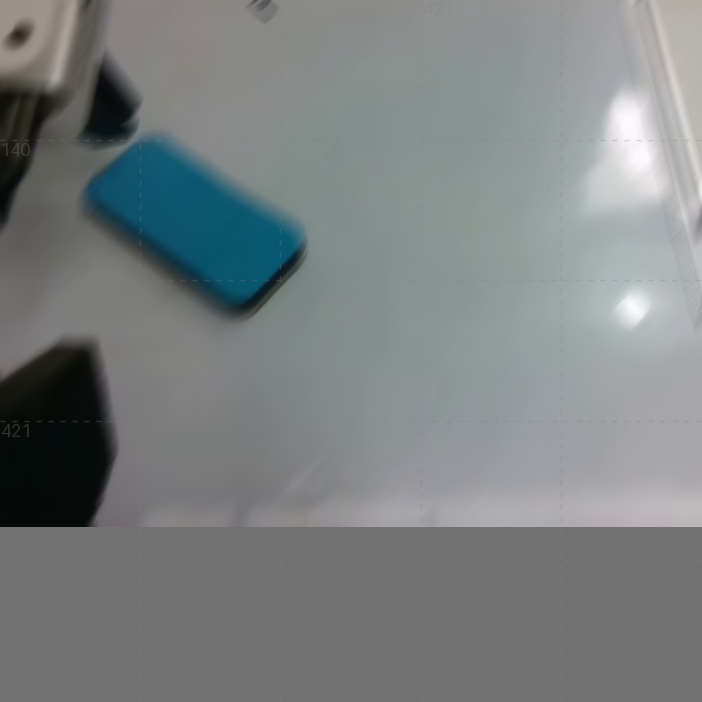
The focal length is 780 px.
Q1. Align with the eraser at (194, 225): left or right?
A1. left

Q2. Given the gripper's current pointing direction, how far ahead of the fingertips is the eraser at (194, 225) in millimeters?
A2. 262

